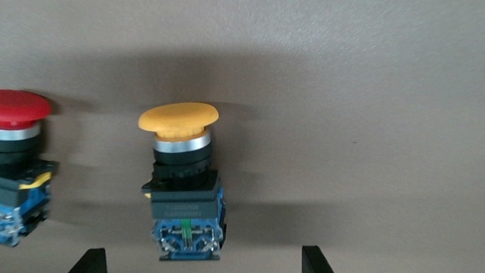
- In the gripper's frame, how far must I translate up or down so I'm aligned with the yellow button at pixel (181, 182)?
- up: 0.03 metres
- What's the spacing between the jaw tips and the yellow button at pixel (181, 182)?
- 0.04 metres
